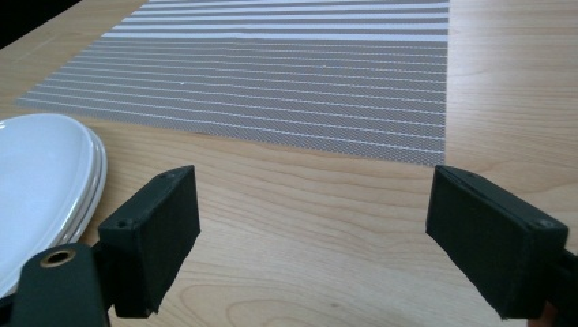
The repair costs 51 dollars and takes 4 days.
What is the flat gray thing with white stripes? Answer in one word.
Placemat

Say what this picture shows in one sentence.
An open black gripper is over a light wooden surface with a striped placemat and a stack of white plates.

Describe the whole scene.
A gray and white striped placemat lies on a light wood-grain surface, with a stack of white plates at the left edge. Two black gripper fingers reach in from the left and right, with nothing held between them.

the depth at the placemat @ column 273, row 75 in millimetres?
283

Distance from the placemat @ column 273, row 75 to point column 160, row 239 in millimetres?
236

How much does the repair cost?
51 dollars

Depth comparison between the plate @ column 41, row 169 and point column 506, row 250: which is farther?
plate @ column 41, row 169

